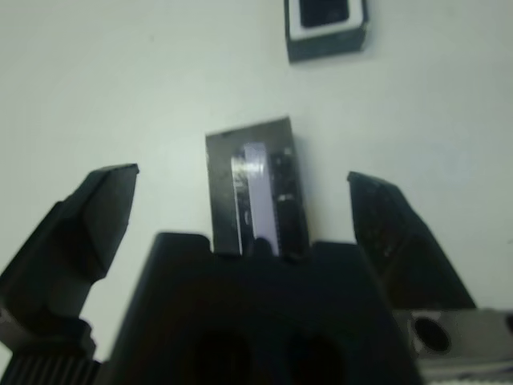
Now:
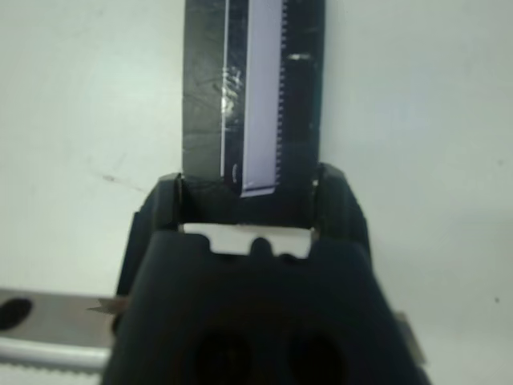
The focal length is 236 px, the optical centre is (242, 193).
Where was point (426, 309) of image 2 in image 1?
out of view
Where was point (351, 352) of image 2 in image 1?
on the gripper
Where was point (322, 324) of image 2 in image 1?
on the gripper
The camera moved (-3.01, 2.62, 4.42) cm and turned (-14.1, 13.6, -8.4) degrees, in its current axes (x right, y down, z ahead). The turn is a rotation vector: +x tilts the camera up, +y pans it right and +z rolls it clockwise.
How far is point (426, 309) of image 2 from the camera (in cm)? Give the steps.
In image 1: out of view, so can't triangulate
Estimated depth ~ 12.6 cm
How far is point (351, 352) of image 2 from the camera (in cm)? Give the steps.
In image 1: it moves with the camera, so can't triangulate
Estimated depth ~ 3.7 cm
